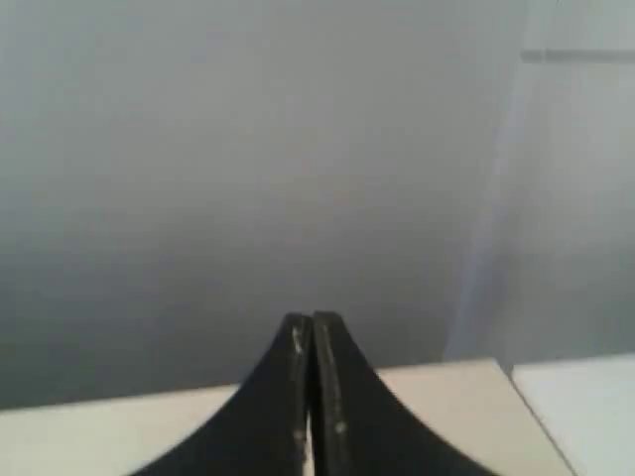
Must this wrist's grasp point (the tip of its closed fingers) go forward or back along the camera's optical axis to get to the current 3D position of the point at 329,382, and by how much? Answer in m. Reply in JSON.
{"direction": "back", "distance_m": 0.035}

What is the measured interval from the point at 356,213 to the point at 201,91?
0.926 ft

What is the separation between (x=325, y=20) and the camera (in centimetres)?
59.8

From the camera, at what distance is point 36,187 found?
63.4cm

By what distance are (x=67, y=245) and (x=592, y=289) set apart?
851 millimetres

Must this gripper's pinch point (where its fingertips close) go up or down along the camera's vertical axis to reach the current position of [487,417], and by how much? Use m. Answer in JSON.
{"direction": "down", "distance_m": 0.204}

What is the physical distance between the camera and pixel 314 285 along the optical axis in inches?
30.98

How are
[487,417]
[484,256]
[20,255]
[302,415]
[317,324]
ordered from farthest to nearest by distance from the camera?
1. [484,256]
2. [20,255]
3. [487,417]
4. [317,324]
5. [302,415]

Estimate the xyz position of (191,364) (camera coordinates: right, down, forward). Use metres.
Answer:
(-0.208, 0.247, 0.823)

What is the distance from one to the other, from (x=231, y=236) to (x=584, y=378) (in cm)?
51.1

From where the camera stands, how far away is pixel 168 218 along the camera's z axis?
2.244 ft

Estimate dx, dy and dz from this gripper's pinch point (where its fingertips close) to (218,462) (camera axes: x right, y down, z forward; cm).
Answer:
(-1.1, -0.2, -6.0)

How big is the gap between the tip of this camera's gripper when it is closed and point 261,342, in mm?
734

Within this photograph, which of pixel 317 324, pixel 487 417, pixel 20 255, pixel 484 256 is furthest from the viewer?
pixel 484 256

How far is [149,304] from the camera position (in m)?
0.749

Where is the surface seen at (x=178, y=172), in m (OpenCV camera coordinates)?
(-0.185, -0.060, 0.654)

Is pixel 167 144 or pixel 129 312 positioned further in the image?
pixel 129 312

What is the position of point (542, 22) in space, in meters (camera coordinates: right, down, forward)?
(0.295, -0.254, 0.644)

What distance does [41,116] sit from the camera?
0.594 meters

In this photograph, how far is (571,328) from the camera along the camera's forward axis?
90.8cm

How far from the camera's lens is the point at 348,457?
62 millimetres

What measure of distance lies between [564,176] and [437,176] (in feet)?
0.640

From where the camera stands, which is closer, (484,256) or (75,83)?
(75,83)

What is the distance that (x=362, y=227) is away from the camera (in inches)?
29.55

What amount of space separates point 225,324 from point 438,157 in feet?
1.393

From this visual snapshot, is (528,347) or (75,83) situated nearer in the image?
(75,83)

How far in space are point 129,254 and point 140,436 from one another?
255mm
